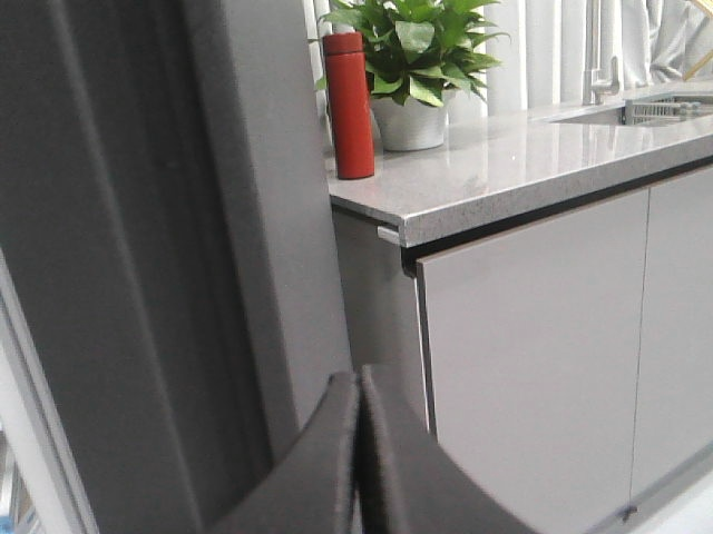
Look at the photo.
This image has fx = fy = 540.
**In the actual world, the surface at column 642, row 381 is how far from the potted plant located at column 412, row 66? Use cm. Reply in plain English.**
~83.2 cm

**What's the camera's distance to the surface at column 458, row 278? Use cm. Reply in plain English.**
Maybe 84.1 cm.

**Looking at this photo, what's the depth of the red bottle? Use cm. Reply in plain English.**
The red bottle sits about 96.2 cm away.

